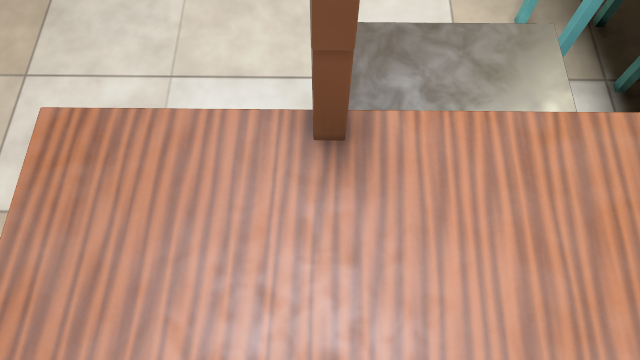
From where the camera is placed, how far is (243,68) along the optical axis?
4.855 ft

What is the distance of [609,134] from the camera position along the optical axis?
17.46 inches

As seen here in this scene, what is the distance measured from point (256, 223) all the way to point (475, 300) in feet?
0.626

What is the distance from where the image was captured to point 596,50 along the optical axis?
1.511 m

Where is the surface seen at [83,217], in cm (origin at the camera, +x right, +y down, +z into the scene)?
(-20.4, 3.2, 40.8)

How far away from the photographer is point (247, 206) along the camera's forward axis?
41.3 centimetres

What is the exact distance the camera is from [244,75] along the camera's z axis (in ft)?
4.818

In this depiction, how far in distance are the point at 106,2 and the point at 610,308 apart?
1700 mm

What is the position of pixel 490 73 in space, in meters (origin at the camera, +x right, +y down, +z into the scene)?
(0.311, -0.194, 0.862)

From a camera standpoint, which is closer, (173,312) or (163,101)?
(173,312)

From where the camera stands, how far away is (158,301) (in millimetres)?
378

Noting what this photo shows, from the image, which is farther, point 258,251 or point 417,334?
point 258,251

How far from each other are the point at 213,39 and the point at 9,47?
652 millimetres

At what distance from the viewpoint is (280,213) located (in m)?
0.410

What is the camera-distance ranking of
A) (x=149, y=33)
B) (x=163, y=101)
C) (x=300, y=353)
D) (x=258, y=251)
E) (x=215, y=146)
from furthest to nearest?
(x=149, y=33) > (x=163, y=101) > (x=215, y=146) > (x=258, y=251) > (x=300, y=353)

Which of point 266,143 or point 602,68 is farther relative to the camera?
point 602,68

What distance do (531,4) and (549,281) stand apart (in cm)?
133.5

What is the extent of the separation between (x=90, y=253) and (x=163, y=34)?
130.1 cm

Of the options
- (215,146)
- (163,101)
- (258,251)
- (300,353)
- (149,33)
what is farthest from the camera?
(149,33)

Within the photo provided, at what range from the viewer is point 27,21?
5.121 feet

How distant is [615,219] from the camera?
16.05 inches

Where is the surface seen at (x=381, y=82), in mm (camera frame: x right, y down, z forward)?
(111, -176, 853)

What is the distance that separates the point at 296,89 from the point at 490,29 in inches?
26.45
